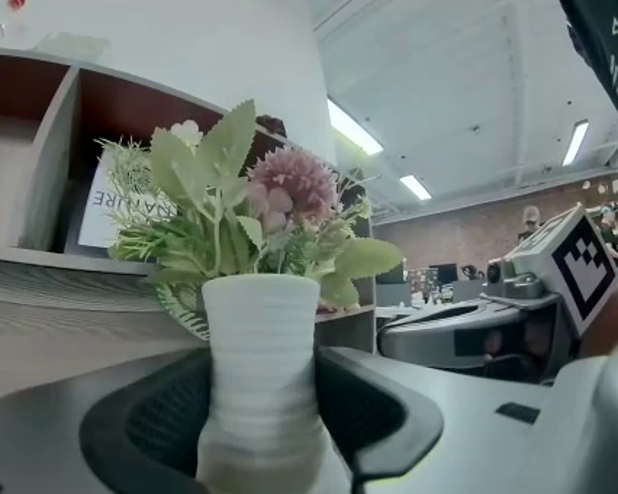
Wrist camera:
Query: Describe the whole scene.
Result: A white vase of pink flowers and green leaves stands between two dark gripper fingers. Behind it is a shelf unit holding a white item with printed letters. To the right is a large room with ceiling lights, desks and a brick-coloured wall.
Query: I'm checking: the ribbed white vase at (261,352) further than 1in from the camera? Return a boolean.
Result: true
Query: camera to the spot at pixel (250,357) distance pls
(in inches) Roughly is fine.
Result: 3in
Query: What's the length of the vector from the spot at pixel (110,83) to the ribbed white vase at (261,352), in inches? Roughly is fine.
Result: 13in
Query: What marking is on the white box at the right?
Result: A black-and-white square marker pattern
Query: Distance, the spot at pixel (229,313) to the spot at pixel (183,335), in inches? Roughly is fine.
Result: 12in
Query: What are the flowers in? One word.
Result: Vase
